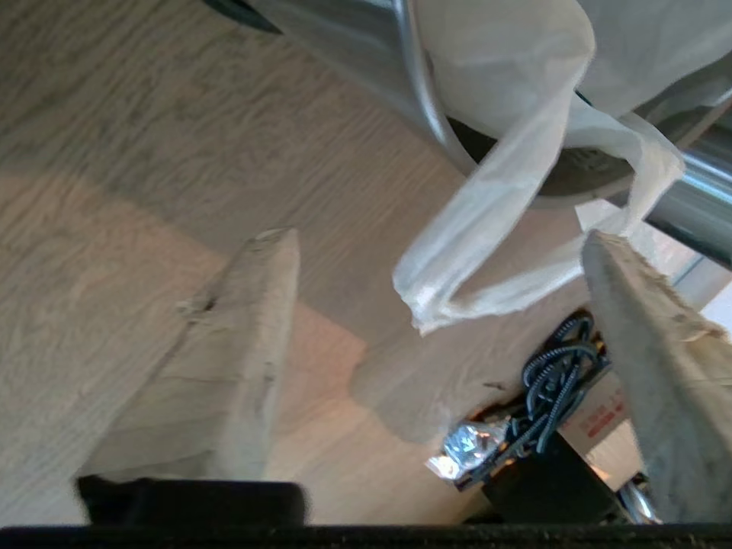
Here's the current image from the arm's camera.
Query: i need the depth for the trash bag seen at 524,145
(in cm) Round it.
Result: 13cm.
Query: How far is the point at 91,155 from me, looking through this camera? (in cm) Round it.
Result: The point at 91,155 sits about 39cm away.
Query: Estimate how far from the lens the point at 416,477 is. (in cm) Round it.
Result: The camera is 111cm from the point at 416,477.
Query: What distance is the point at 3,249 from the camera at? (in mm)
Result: Looks like 402mm.
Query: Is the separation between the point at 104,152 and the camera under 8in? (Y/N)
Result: N
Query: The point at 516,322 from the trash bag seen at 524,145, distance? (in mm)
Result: 828mm
